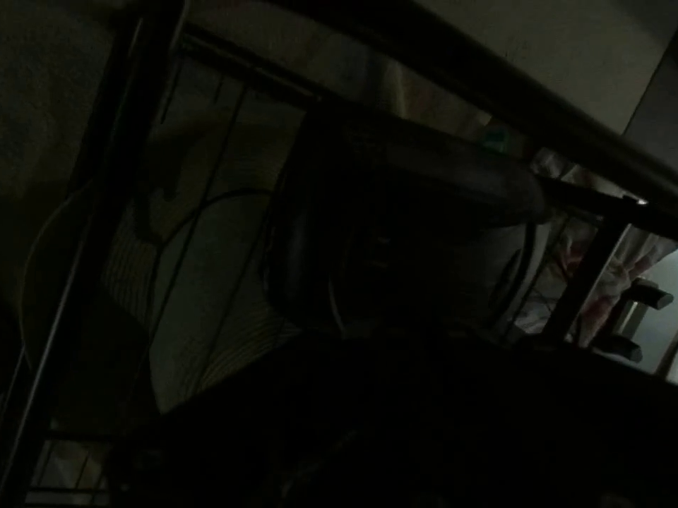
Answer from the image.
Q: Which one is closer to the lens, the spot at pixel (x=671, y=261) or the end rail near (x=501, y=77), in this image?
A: Closer: the end rail near (x=501, y=77)
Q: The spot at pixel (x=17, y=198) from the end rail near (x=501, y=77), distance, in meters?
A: It's about 0.451 meters.
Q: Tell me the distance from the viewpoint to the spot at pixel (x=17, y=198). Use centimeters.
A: It's 45.0 centimeters away.
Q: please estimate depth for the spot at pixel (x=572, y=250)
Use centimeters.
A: It's about 74.0 centimeters away.
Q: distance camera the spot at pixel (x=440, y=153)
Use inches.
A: 8.7 inches, roughly.
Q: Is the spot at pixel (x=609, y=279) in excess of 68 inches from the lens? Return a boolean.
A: False
